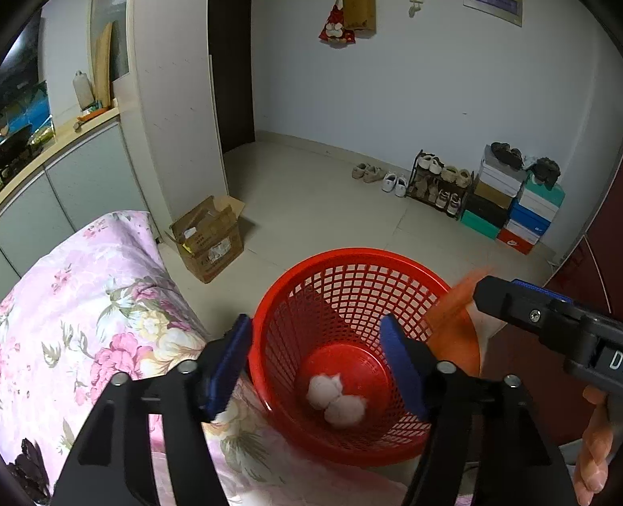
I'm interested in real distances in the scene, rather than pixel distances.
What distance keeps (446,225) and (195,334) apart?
5.068ft

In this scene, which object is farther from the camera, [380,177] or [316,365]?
[380,177]

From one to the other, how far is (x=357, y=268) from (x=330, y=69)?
1811mm

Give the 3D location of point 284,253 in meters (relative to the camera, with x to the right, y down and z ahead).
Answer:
(-0.128, 0.002, 1.170)

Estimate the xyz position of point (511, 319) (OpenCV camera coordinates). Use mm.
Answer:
(91, 30, 83)

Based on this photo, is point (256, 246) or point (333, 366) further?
point (256, 246)

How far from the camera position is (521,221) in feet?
3.725

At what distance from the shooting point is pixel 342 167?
180.1cm

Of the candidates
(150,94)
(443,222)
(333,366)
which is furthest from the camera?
(443,222)

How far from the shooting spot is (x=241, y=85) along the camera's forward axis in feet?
5.690

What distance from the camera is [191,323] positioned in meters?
0.208

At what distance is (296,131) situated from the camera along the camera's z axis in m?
1.988

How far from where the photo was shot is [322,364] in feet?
1.087

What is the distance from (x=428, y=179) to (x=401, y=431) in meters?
1.551

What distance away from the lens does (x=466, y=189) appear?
131.3 cm

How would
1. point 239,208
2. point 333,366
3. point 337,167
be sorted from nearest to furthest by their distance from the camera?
point 333,366 → point 239,208 → point 337,167

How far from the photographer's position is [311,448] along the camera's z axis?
12.6cm

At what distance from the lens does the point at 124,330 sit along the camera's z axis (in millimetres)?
159

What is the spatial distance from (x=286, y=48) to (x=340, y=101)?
2.154 ft

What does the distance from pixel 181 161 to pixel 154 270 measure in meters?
0.765

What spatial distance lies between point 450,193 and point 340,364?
4.785ft

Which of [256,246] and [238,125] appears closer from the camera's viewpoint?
[256,246]

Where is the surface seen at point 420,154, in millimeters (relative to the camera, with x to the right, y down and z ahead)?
(714, -657, 1426)
